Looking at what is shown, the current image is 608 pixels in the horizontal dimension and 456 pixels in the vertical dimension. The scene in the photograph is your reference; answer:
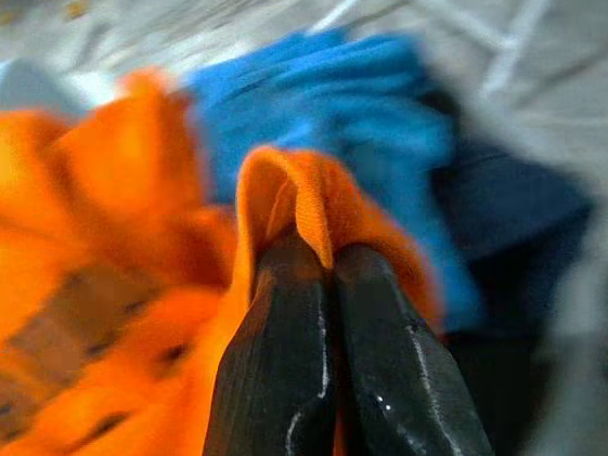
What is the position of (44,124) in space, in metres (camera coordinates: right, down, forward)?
(-0.105, -0.042, 0.174)

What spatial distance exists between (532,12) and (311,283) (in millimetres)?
1105

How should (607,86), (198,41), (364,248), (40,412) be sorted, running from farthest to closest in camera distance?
(198,41) → (607,86) → (40,412) → (364,248)

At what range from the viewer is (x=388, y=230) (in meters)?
0.094

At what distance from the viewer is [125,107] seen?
17.6cm

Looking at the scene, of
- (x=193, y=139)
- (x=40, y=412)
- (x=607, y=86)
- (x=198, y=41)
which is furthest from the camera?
(x=198, y=41)

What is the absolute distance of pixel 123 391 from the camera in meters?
0.118

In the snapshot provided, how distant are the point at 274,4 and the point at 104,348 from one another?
1.231 metres

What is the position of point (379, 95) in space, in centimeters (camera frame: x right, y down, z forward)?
(3.8, -6.6, 22.2)

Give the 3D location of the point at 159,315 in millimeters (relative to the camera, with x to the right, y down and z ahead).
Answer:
(-42, 26, 128)

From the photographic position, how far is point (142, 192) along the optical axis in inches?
5.91

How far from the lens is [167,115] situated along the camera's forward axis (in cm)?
18.0

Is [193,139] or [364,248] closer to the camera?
[364,248]

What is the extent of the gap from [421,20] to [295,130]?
975mm

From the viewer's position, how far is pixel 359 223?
91 mm

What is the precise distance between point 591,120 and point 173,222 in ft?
3.094

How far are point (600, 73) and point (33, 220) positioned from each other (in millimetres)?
1043

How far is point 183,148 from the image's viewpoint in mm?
173

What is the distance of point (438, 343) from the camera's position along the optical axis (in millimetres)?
65

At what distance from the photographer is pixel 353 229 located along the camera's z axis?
0.299 ft

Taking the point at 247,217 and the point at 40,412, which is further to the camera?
the point at 40,412

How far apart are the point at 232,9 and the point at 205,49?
0.150m

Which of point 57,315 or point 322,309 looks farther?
point 57,315
